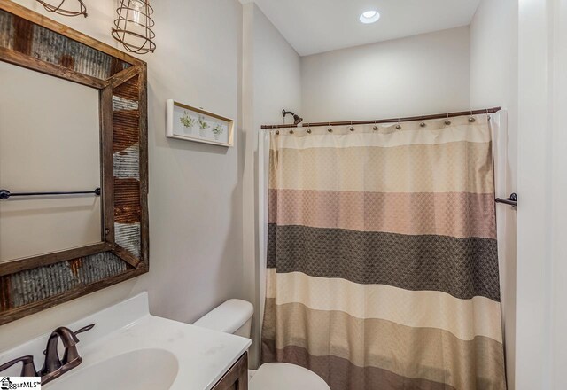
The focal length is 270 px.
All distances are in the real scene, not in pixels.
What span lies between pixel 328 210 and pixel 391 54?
1669 millimetres

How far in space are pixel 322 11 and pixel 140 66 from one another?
1.47 metres

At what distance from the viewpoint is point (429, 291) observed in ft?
5.08

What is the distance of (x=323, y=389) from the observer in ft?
4.37

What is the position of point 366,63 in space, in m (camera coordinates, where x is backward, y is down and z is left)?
(-2.49, -1.23, -0.77)

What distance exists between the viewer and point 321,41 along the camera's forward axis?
7.86 ft

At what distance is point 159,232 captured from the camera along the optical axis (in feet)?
4.03

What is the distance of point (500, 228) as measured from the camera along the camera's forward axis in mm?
1373

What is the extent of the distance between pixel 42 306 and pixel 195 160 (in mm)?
855

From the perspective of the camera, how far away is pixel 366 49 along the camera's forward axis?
8.14 feet

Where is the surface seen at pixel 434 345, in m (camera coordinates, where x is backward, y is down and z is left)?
(-1.53, 0.86, -0.87)

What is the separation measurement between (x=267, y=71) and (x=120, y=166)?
1411mm

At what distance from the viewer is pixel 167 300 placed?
4.19 feet

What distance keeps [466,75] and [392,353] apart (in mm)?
2194

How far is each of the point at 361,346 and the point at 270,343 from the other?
628 mm

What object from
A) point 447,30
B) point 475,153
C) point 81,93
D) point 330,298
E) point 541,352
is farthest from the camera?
point 447,30

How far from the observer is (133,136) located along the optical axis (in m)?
1.07

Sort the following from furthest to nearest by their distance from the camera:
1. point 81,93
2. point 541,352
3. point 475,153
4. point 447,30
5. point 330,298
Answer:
point 447,30 > point 330,298 > point 475,153 > point 81,93 > point 541,352

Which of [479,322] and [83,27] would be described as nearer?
[83,27]

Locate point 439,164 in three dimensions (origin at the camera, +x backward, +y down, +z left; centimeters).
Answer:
(-150, -17, -88)

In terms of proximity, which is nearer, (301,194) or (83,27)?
(83,27)

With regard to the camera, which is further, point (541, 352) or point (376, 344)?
point (376, 344)

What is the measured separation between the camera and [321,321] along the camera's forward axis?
1.77 m
